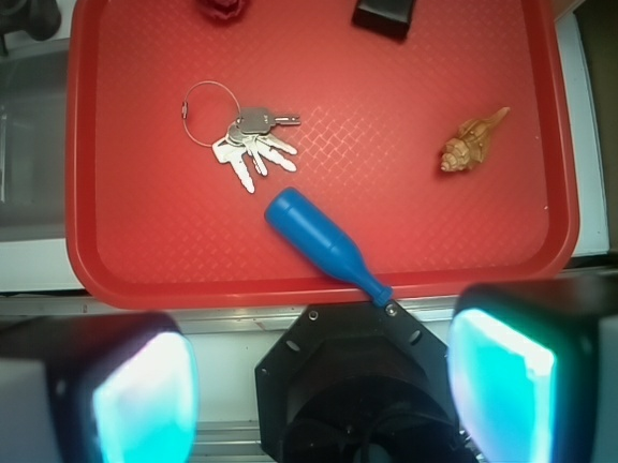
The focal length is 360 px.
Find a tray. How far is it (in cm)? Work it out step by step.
Pixel: (108, 259)
Edge pixels: (68, 128), (568, 128)
Span in the image = 568 - 68 = 500 px
Real span ≈ 41.6 cm
Distance from the camera = focal length · real span / span in the image = 360 · 41.6 / 500 = 30.0 cm
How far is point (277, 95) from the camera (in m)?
0.301
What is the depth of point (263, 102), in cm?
30.0
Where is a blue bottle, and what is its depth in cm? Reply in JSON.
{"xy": [323, 243], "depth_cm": 26.0}
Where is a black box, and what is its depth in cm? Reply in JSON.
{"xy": [386, 3], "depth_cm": 28.8}
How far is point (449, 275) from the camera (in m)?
0.282
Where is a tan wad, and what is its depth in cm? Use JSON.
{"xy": [472, 142], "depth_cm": 26.5}
